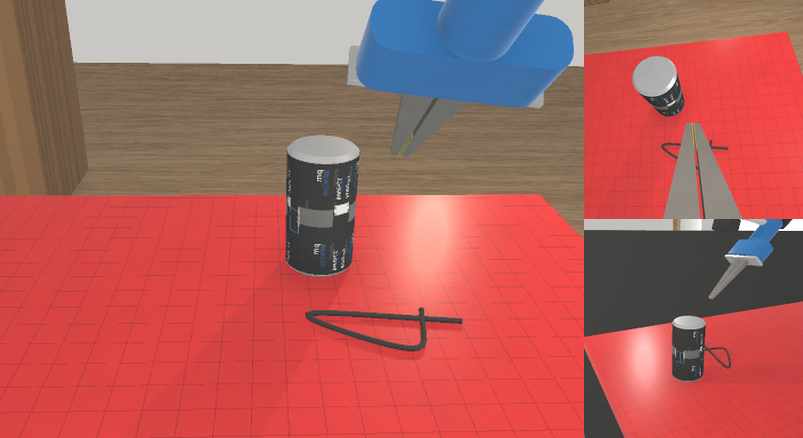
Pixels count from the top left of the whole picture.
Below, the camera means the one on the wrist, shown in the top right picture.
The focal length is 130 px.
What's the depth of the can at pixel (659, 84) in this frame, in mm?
181 mm.
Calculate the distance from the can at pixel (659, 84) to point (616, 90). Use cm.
20 cm.
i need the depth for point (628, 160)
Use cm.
27 cm.
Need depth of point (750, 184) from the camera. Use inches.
10 in.
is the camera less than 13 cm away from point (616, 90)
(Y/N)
N.
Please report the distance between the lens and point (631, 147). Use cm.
28 cm.
